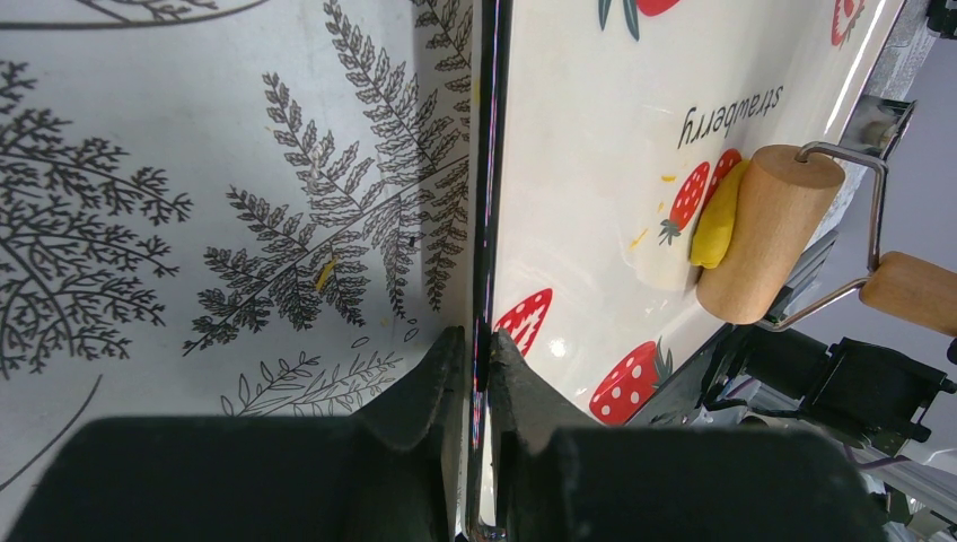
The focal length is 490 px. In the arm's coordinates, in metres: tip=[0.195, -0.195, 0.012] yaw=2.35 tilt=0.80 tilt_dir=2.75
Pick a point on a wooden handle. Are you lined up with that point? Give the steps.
Wooden handle: pixel (909, 290)
Spot straight below the gripper: (473, 337)
Offset right in the image ≈ 0.205 m
Offset up in the image ≈ -0.035 m, after correcting for the viewing angle (in raw pixels, the point is above the landing spot)
Image right, in the arm's axes = (cos(yaw), sin(yaw)) = (cos(2.35), sin(2.35)) = (-0.703, 0.711)
Image up, in the arm's axes = (-sin(yaw), cos(yaw)) = (-0.711, -0.703)
Move = offset right * image right + offset up * image up = 0.205 * (-0.703, 0.711) + (-0.035) * (-0.711, -0.703) = (-0.119, 0.170) m
Target = tip + move = (0.195, -0.195) + (-0.119, 0.170) = (0.076, -0.025) m
Length of the move = sqrt((-0.119)^2 + 0.170^2) = 0.208 m
Lined up (within 0.02 m)? 0.208 >= 0.02, so no
